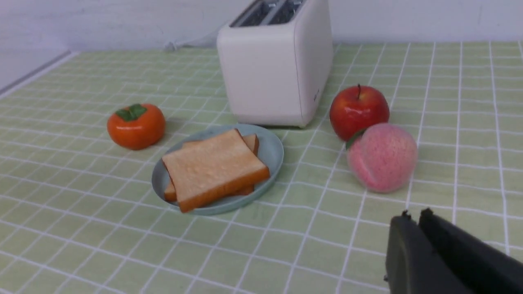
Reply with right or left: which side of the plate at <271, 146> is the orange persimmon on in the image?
left

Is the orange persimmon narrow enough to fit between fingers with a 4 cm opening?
no

